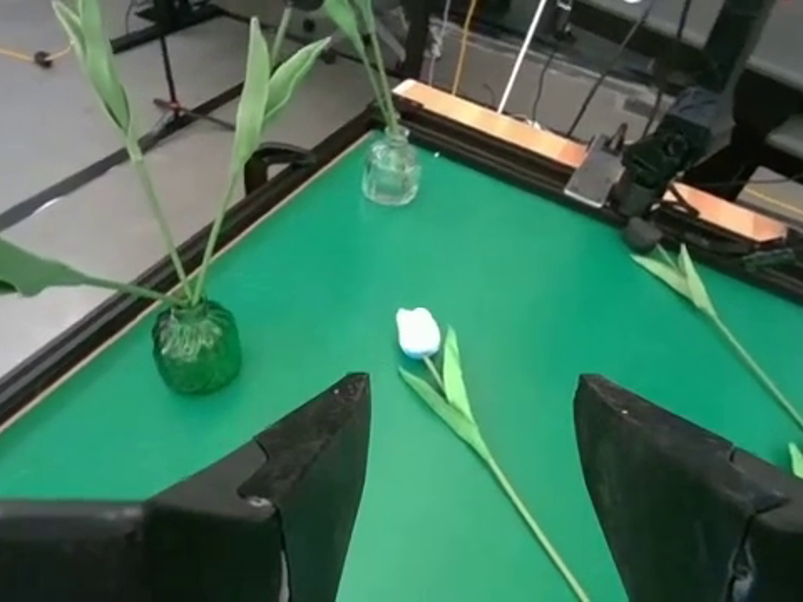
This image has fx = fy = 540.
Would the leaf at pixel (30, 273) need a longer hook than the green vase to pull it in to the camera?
no
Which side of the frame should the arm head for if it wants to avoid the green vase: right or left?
right
